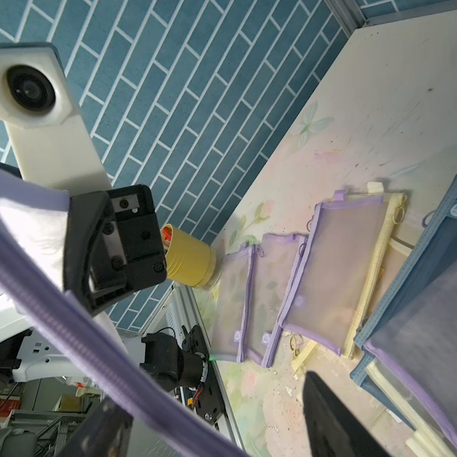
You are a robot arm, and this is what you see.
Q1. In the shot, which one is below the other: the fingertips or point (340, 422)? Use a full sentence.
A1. In the shot, point (340, 422) is below the fingertips.

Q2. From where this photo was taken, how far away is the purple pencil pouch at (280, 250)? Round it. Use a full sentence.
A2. The estimated depth of the purple pencil pouch at (280, 250) from the camera is 49 centimetres.

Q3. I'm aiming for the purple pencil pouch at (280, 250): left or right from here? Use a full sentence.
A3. The purple pencil pouch at (280, 250) lies to the gripper's right.

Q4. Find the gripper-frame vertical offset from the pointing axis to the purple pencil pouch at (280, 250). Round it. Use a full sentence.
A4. For the arm to point straight at the purple pencil pouch at (280, 250), its up/down shift in the end effector's frame is 16 centimetres down.

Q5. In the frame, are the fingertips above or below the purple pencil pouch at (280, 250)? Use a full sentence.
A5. The fingertips appear below the purple pencil pouch at (280, 250) in the frame.

